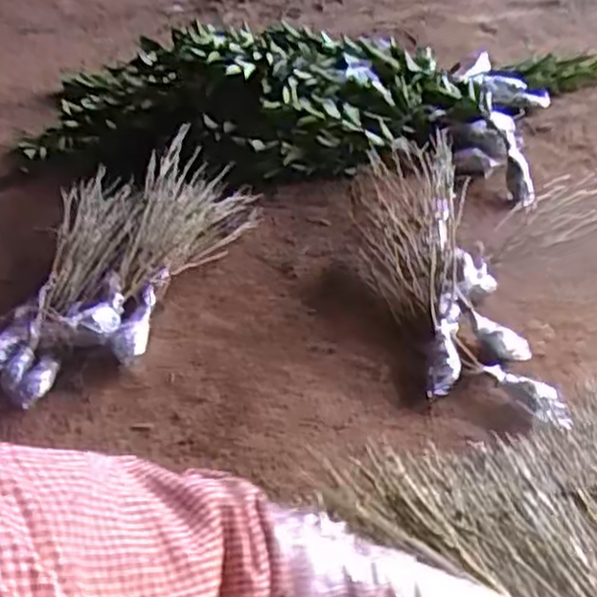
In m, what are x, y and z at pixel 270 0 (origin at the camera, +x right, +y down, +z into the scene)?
(-0.083, -0.875, 2.305)

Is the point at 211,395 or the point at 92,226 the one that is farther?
the point at 92,226

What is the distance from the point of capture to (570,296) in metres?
1.46

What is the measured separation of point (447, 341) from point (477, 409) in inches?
5.05

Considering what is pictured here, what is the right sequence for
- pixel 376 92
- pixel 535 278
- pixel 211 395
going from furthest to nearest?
pixel 376 92, pixel 535 278, pixel 211 395

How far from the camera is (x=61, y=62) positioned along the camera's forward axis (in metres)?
2.14

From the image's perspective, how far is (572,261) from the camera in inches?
63.52

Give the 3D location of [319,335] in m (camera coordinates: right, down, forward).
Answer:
(0.039, 0.072, 1.362)

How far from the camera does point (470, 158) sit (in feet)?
5.83

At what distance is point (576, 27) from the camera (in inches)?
95.49

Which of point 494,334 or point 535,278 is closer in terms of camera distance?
point 494,334

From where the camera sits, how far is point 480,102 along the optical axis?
182.4cm

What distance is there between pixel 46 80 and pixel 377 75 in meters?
0.92

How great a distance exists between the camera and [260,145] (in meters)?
1.63

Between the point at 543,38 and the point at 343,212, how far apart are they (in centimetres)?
119.6

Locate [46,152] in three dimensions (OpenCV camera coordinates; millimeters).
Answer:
(-578, -328, 1728)

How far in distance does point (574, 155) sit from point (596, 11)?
888mm

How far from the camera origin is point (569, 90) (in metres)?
2.11

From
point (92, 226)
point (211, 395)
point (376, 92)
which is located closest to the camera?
point (211, 395)

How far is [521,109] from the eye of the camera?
1930 mm

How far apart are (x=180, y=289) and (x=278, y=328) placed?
0.679 ft

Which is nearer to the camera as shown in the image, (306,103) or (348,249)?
(348,249)

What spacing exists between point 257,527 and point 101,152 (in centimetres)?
147.8
